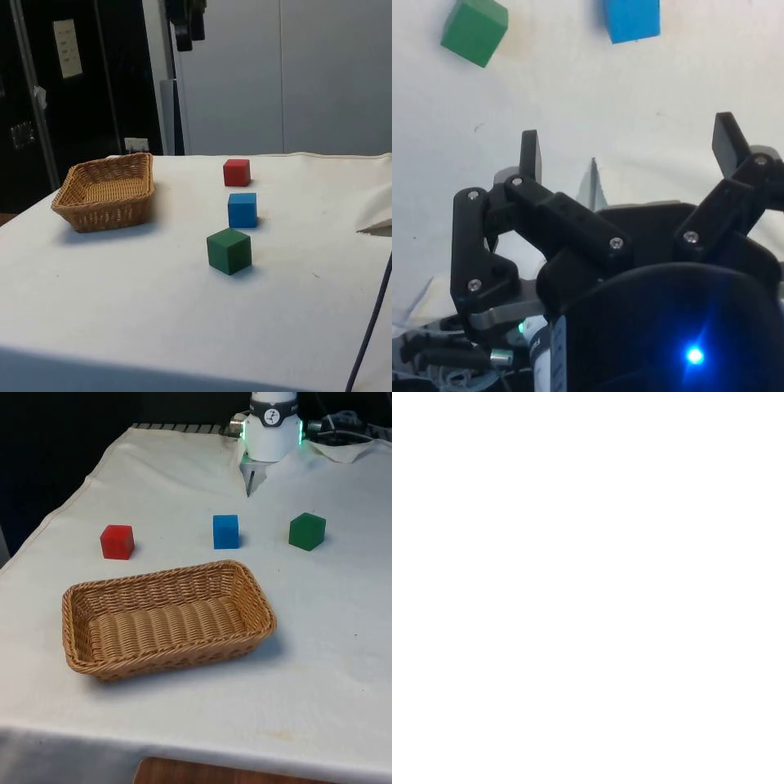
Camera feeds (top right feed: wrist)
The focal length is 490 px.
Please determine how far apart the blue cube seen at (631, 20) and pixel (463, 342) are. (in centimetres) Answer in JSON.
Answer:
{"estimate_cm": 67.0}
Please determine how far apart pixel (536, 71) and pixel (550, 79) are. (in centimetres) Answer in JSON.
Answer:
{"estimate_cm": 1.9}
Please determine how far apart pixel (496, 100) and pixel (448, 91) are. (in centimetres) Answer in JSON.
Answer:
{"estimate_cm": 5.6}
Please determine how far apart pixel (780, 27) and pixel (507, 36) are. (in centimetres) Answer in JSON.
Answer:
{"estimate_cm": 30.6}
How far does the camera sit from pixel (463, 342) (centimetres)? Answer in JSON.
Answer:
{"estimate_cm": 91.5}
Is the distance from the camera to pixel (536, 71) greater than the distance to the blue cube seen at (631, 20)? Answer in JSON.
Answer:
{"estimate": true}
